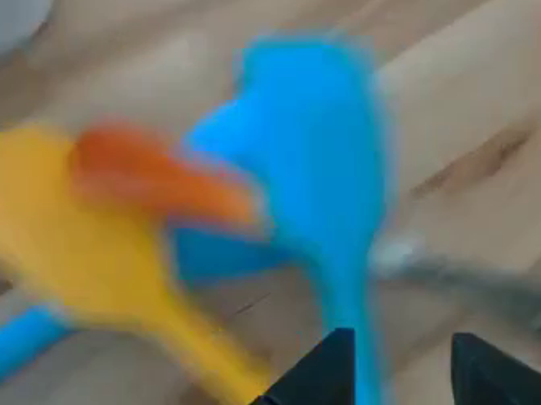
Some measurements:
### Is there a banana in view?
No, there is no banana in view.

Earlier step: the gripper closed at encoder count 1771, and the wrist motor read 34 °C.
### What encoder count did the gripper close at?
The gripper closed at encoder count 1771.

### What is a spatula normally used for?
It is normally used for stirring, scraping or turning food.

### Would the jaws have to travel up or down in the wrist-cam image to be aimed directly at the point seen at 314,163? Use a full sentence.
Shift up, then it points at the point seen at 314,163.

### does the yellow spatula seen at 74,246 fall within 0.2 metres of gripper tips
Yes

### Estimate how much forward motion is left before the fingertips draw even with the point seen at 314,163. Tell me briefly.
The point seen at 314,163: 0.056 metres.

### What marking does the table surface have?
Wood grain with a dark knot

### Left or right: where is the point seen at 314,163 relative to the jaws? Tell me briefly.
That's left.

